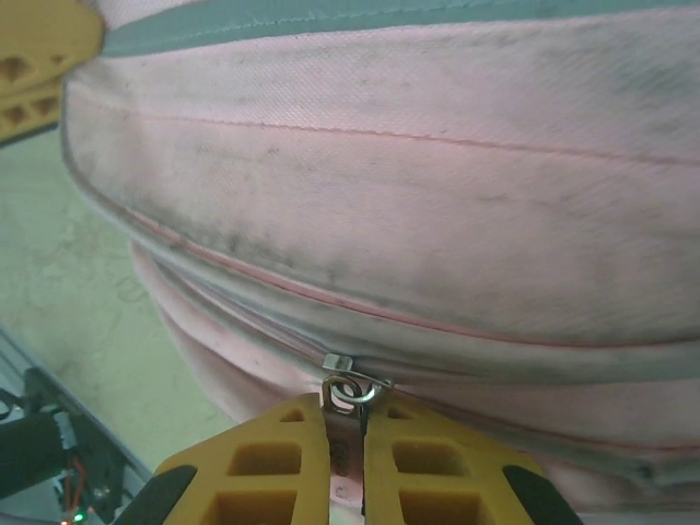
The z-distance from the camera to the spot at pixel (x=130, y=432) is 36.0cm.
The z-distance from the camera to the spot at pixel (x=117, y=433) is 37.4cm.
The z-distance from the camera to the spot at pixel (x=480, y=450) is 6.7cm.
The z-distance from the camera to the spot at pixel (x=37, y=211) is 44.5cm.
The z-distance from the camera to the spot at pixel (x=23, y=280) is 48.2cm.
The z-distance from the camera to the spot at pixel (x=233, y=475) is 6.2cm.
